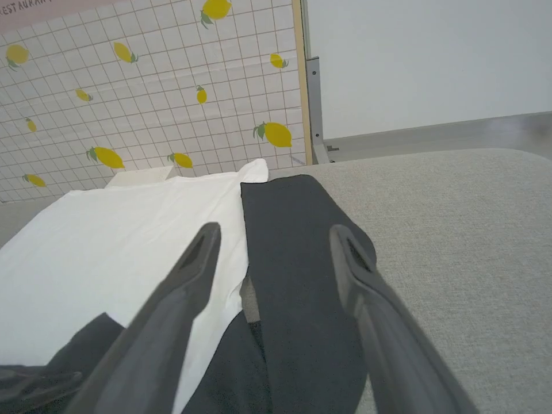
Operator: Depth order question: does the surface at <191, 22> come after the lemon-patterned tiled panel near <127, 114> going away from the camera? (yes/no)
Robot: no
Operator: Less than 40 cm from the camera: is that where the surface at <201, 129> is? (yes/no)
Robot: no
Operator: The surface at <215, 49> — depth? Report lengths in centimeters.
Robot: It's about 75.5 cm away.
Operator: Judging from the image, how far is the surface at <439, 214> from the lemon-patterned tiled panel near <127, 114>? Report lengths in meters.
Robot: Around 0.907 m, point to point.
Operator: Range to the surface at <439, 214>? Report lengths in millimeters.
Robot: Approximately 297 mm.
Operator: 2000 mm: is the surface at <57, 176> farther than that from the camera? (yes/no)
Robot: no
